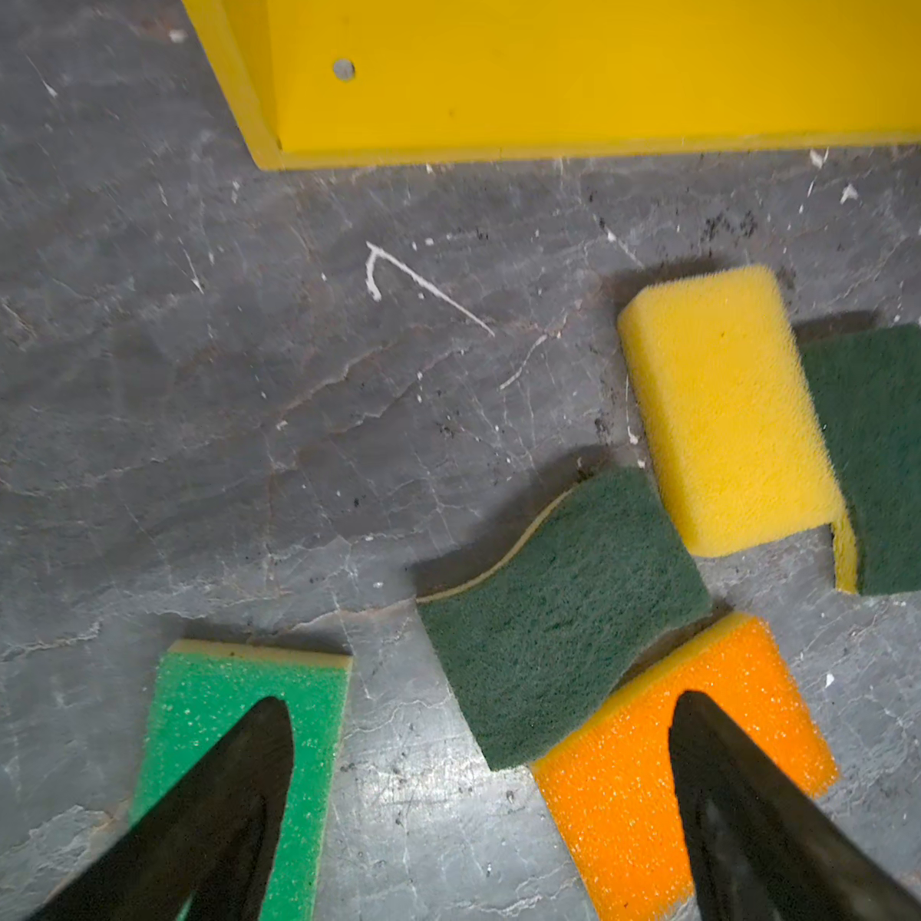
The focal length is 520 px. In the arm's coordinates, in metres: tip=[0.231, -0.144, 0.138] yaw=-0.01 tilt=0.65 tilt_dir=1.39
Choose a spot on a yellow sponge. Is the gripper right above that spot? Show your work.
Yellow sponge: at (729, 414)
Spot straight below the gripper: (443, 629)
Error right in the picture ≈ 0.122 m
Error up in the picture ≈ 0.081 m
Picture right, in the arm's axes = (cos(yaw), sin(yaw)) = (cos(-0.01), sin(-0.01)) = (1.000, -0.010)
Picture up, in the arm's axes = (-sin(yaw), cos(yaw)) = (0.010, 1.000)
Move = error right × picture right + error up × picture up = 0.122 × (1.000, -0.010) + 0.081 × (0.010, 1.000) = (0.123, 0.080) m
Target = tip + move = (0.231, -0.144) + (0.123, 0.080) = (0.354, -0.064) m
Distance to move = √(0.123² + 0.080²) = 0.147 m
Lined up (within 0.02 m)? 0.147 ≥ 0.02, so no
